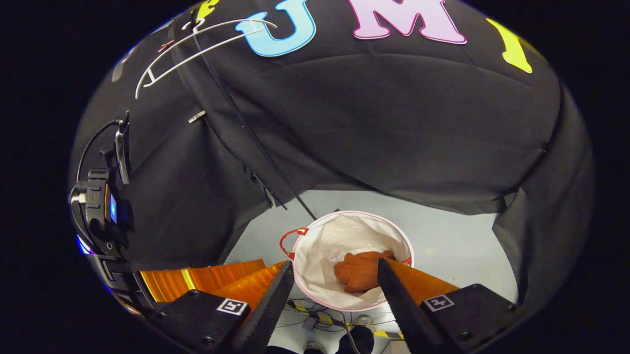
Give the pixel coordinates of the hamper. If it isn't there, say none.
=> column 336, row 241
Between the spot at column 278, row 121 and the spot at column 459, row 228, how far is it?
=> 44.7 in
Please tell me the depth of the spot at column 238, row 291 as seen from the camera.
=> 3.2 in
